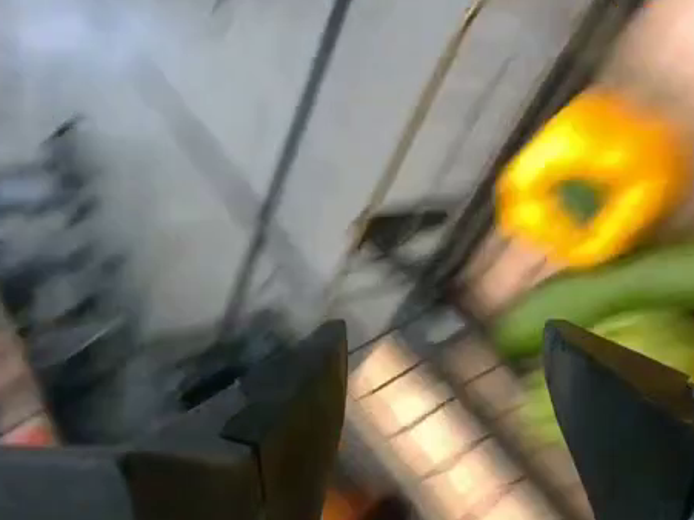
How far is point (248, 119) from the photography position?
206.3 centimetres

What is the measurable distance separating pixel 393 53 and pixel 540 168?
4.476 feet

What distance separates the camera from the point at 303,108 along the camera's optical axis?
179.6 cm

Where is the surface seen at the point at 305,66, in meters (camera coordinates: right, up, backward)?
(-0.138, 0.667, -1.751)

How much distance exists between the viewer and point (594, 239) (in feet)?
0.74

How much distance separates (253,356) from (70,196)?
2450mm

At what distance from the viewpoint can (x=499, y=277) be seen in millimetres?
341

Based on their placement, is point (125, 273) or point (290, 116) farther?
point (125, 273)

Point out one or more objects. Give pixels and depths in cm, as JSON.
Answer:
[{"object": "yellow pepper", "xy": [590, 174], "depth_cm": 21.4}, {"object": "cucumber", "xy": [643, 283], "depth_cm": 22.0}]

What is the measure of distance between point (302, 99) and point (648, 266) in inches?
66.82

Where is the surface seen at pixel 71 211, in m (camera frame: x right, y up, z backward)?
(-1.985, 0.352, -3.842)

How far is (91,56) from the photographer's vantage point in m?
3.10

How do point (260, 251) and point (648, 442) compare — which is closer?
point (648, 442)

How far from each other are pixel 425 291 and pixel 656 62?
0.20 meters

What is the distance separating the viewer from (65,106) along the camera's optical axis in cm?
360.8

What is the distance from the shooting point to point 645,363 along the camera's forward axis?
76 millimetres

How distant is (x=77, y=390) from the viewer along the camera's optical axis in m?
3.27

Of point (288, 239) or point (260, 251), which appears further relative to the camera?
point (260, 251)
